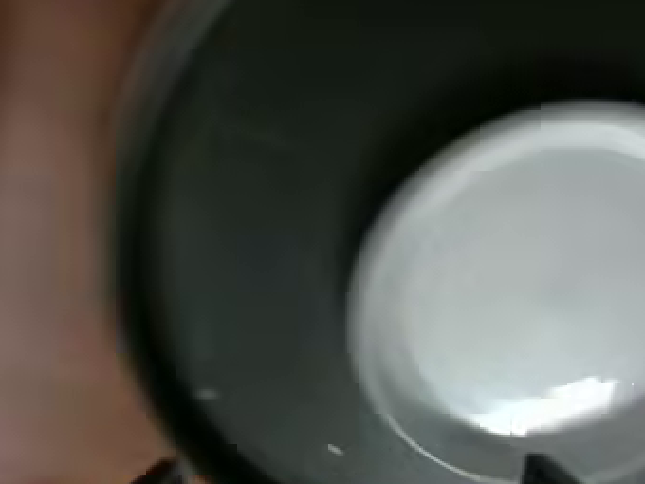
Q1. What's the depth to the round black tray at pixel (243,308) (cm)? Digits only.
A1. 28.6

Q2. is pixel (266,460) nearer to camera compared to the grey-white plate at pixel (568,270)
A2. No

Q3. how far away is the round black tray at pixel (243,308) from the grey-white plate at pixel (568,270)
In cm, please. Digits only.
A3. 14.7

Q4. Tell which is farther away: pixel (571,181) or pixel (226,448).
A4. pixel (226,448)

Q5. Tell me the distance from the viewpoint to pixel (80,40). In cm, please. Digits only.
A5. 25.1

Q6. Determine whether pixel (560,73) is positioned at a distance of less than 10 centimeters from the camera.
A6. No

